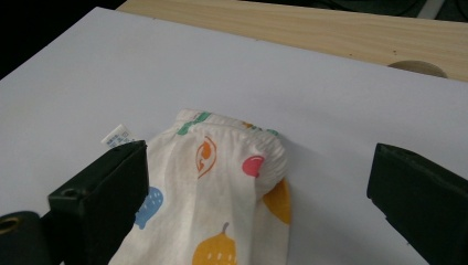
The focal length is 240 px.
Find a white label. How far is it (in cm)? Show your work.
Pixel: (118, 136)
Edge pixels: (108, 147), (128, 130)
Size in the image = √((128 − 108)² + (147 − 130)²) = 26 px
Actual size ≈ 2.0 cm
Distance from the camera = focal length × actual size ÷ size in the image = 240 × 2.0 ÷ 26 = 18.5 cm
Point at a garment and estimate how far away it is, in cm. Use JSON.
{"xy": [232, 166], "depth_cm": 12.6}
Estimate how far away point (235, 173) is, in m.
0.12
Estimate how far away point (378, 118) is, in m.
0.17
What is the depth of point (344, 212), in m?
0.14
